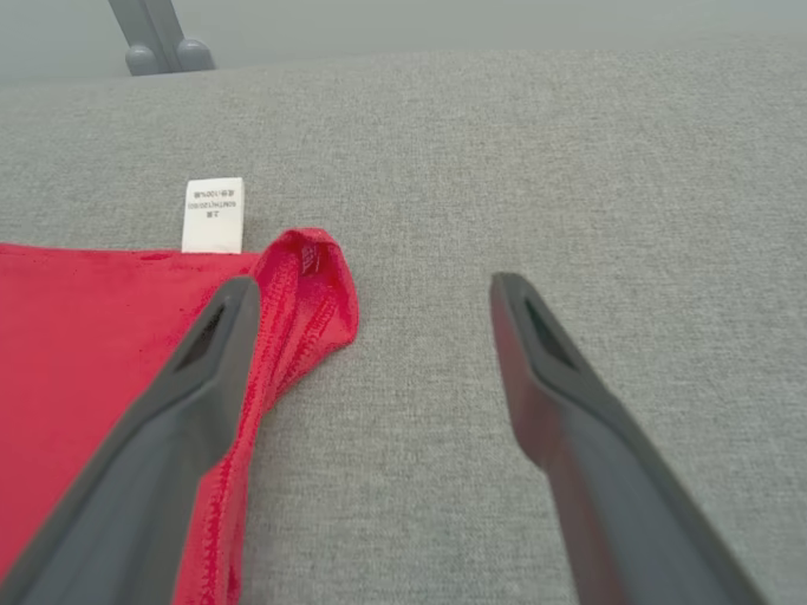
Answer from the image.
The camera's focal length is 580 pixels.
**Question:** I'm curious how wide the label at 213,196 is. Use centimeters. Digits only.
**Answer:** 2.6

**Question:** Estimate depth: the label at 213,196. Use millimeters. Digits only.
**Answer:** 259

